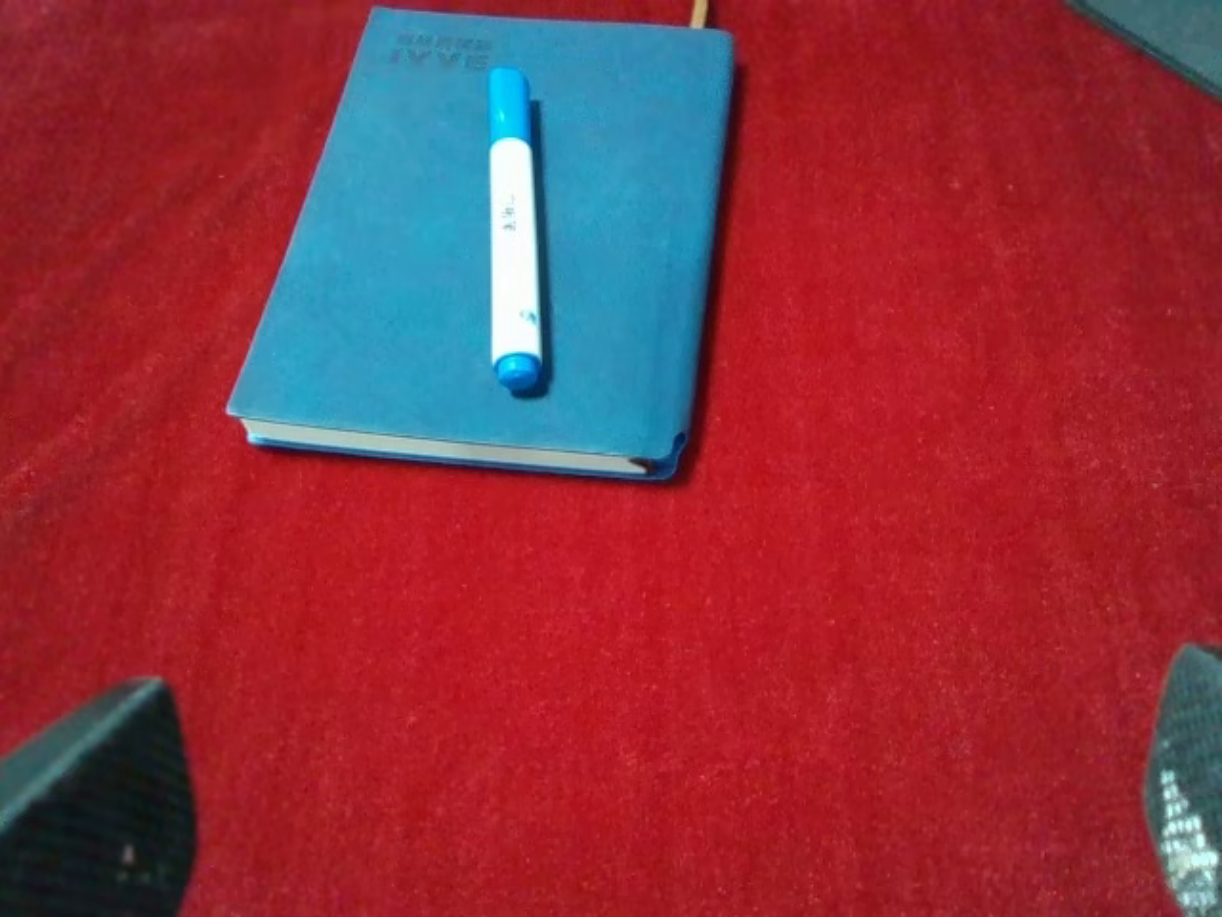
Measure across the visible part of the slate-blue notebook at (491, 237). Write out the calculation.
Physical size ≈ 15.0 cm
Endpoints: (299, 219), (710, 259)
Size in pixels = √((710 − 299)² + (259 − 219)²) = 413 px
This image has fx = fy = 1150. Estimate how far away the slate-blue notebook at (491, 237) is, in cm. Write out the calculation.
Distance = focal length × physical size / size in pixels = 1150 × 15.0 / 413 = 41.8 cm
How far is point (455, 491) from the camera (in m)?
0.382
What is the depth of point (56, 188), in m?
0.459
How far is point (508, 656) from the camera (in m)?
0.352
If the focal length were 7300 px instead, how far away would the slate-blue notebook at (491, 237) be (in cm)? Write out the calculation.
Distance = focal length × physical size / size in pixels = 7300 × 15.0 / 413 = 265.1 cm
